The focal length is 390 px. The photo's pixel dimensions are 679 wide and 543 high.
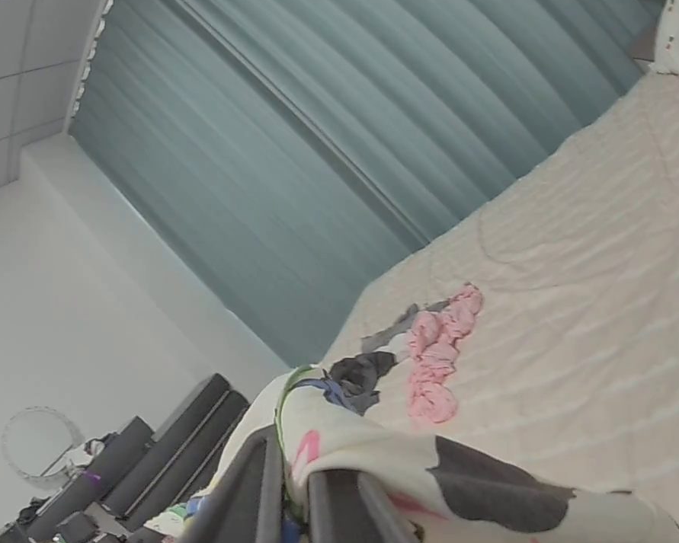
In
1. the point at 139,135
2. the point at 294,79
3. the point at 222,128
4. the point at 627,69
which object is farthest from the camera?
the point at 139,135

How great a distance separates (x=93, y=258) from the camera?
2693 millimetres

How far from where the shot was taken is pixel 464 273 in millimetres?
1270

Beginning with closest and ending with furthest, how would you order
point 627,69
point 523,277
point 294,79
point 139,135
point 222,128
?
1. point 523,277
2. point 627,69
3. point 294,79
4. point 222,128
5. point 139,135

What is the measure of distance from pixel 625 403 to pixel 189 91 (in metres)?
2.46

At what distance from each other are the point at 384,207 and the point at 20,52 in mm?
2442

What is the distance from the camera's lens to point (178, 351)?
286.0 centimetres

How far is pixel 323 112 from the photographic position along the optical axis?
1.93m

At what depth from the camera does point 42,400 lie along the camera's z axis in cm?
216.3

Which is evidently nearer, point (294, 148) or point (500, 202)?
point (500, 202)

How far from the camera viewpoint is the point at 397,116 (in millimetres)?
1817

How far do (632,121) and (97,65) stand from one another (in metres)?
3.11

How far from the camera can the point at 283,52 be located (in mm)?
1819

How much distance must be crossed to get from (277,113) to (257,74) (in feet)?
0.80

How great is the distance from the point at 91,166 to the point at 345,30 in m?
2.40

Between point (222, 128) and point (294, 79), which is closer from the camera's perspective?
point (294, 79)

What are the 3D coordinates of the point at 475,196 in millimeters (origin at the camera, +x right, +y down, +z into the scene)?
(675, -356, 1885)

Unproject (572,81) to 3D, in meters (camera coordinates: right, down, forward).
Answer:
(1.019, -0.771, 1.453)

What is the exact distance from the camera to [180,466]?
7.507 ft

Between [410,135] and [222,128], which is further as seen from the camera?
[222,128]

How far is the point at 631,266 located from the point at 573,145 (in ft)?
2.71

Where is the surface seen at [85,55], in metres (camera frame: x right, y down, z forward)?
(-1.834, -1.555, 2.236)

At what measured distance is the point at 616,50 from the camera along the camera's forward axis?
4.447 ft
